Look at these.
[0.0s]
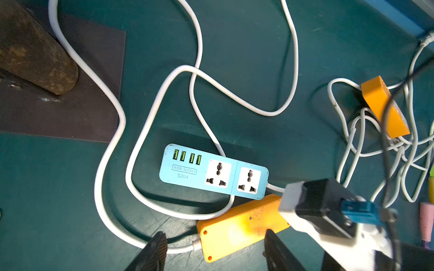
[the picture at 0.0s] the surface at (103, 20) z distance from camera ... 198 millimetres
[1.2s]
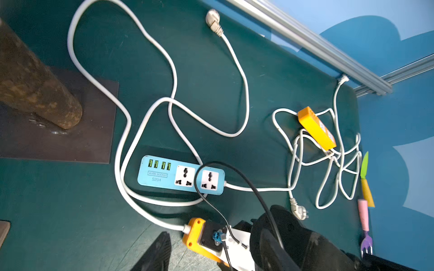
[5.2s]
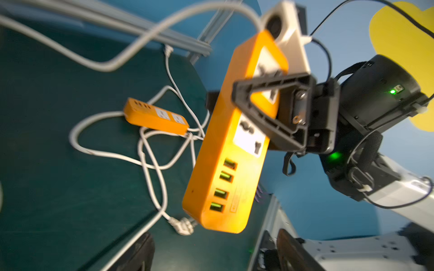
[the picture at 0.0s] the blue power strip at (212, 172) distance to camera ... 202 millimetres
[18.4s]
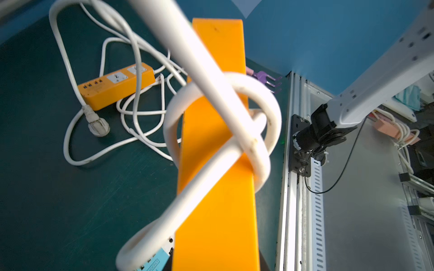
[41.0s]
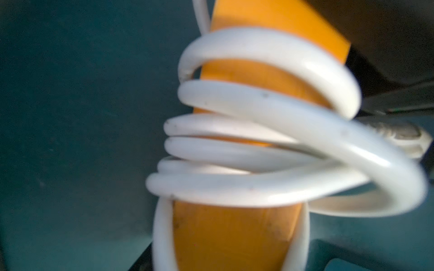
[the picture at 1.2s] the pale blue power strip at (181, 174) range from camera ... 274 millimetres
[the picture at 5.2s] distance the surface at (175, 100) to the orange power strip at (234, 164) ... 412 millimetres
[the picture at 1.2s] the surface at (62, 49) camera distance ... 253 millimetres
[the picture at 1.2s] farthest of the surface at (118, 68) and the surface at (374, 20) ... the surface at (374, 20)
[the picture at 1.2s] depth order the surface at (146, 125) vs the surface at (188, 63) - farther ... the surface at (188, 63)
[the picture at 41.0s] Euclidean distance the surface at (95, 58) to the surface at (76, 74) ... 15 millimetres
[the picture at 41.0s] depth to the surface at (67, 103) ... 95 millimetres
